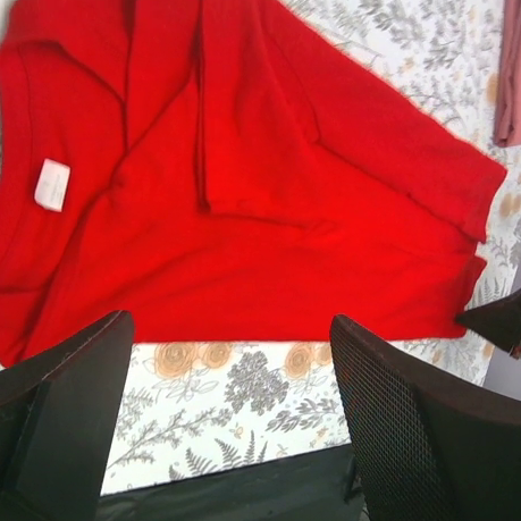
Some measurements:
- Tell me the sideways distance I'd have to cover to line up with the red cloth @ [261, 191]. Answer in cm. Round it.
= 2 to the right
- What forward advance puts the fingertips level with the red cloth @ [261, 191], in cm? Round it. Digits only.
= 19
